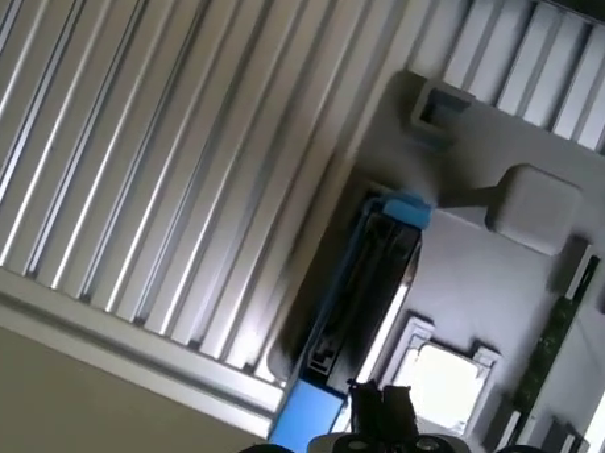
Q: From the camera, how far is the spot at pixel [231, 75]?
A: Its depth is about 34.4 centimeters.
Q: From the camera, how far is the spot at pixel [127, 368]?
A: Its depth is about 35.9 centimeters.
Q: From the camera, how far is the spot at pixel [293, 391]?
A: Its depth is about 18.8 centimeters.
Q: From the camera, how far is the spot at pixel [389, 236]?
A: Its depth is about 18.4 centimeters.
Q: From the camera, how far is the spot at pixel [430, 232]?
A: Its depth is about 32.6 centimeters.
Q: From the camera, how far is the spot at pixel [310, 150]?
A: Its depth is about 34.0 centimeters.
